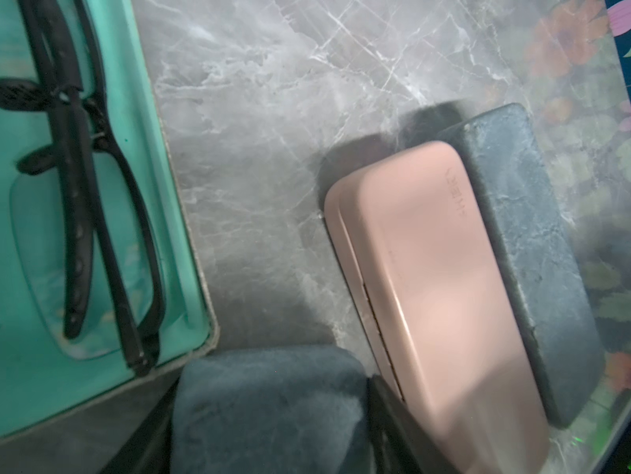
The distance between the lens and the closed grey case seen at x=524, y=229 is 15cm.
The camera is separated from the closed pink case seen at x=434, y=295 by 12cm.
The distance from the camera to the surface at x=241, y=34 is 12cm.
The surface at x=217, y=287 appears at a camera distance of 10cm.
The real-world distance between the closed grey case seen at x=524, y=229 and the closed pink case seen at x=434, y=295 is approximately 7cm.
